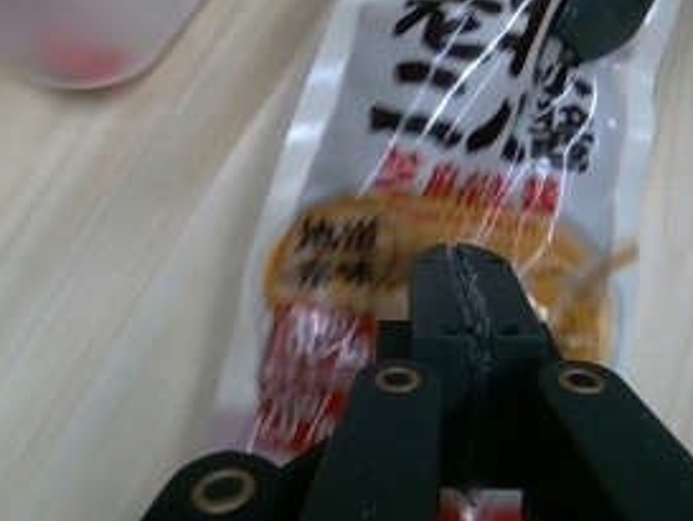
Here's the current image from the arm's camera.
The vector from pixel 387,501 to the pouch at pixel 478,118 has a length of 3.6 inches.
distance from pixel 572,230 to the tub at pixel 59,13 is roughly 4.5 inches
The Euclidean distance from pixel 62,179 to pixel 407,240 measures 3.6 inches.
